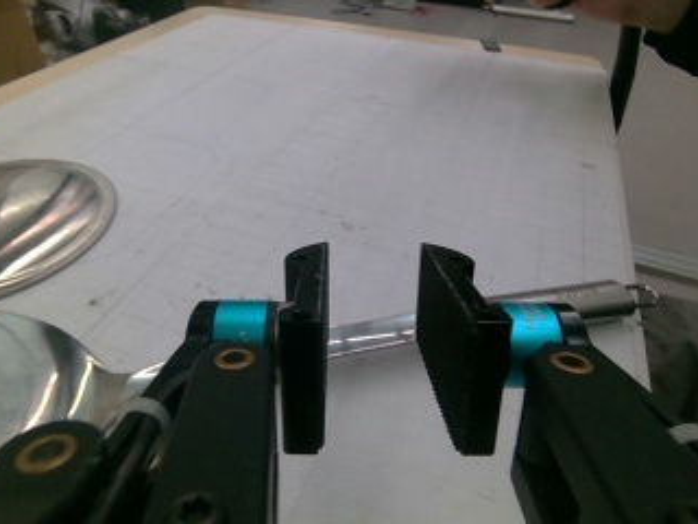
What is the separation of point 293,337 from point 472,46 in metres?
0.59

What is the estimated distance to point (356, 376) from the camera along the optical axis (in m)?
0.21

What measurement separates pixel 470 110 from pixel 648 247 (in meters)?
1.06

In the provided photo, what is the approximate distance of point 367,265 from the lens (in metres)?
0.27

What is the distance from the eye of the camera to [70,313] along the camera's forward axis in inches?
9.02

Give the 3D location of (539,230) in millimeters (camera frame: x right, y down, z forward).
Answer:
(118, -20, 299)

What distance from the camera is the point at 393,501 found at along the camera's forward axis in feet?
0.56

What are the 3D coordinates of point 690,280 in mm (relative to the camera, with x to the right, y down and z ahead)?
(817, 44, 1160)

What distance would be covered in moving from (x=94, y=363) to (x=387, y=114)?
1.017ft

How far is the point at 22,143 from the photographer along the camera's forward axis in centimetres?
35.6

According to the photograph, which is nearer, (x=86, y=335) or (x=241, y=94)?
(x=86, y=335)

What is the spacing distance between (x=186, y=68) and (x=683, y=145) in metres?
1.81

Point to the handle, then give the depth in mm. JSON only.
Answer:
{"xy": [369, 330], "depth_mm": 223}

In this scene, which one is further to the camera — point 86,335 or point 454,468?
point 86,335

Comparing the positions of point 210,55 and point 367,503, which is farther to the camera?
point 210,55

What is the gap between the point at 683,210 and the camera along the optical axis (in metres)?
1.38

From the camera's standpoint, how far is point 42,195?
28.9cm

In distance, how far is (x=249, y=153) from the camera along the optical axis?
35.6 cm
